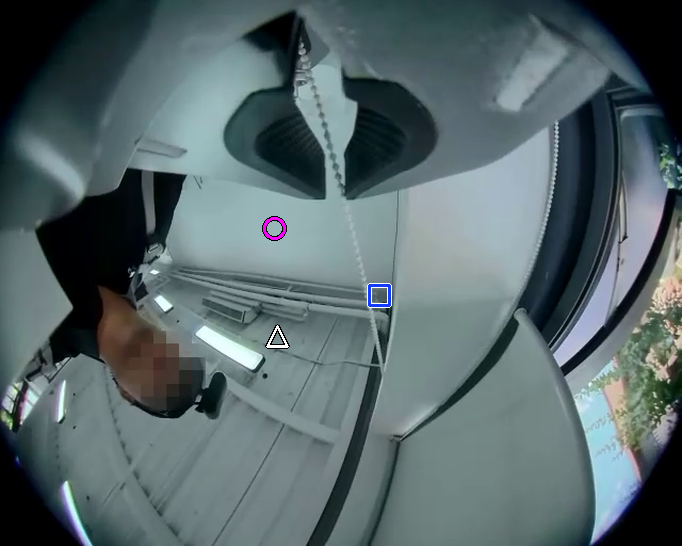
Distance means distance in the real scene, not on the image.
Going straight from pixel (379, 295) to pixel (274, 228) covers 1.68 meters.
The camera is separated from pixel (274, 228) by 2.09 meters.
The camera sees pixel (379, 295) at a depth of 2.03 meters.
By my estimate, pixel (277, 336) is 1.89 meters from the camera.
